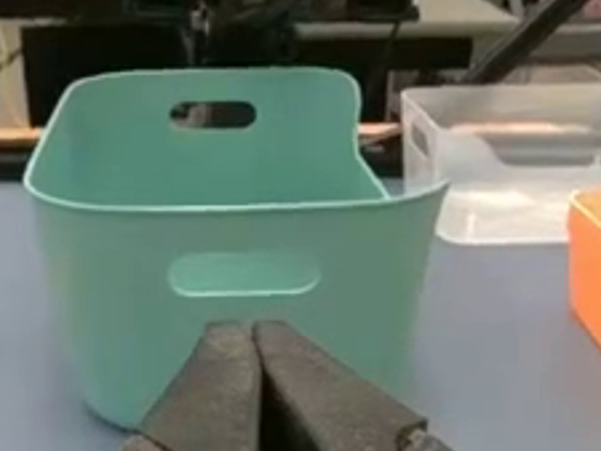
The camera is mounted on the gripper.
<question>Which sits in front relative to the camera, point x=329, y=348 or point x=140, y=6?
Options: point x=140, y=6 | point x=329, y=348</question>
<answer>point x=329, y=348</answer>
<question>quick check: point x=46, y=76 or point x=102, y=169 closer to cam?
Options: point x=102, y=169 | point x=46, y=76</question>
<answer>point x=102, y=169</answer>
<question>Give the depth of point x=348, y=113 relative to the camera.
Options: 11.5 inches | 5.8 inches | 22.8 inches | 2.9 inches</question>
<answer>22.8 inches</answer>
<question>Point x=428, y=292 — depth?
Options: 39.7 inches | 21.9 inches</question>
<answer>21.9 inches</answer>
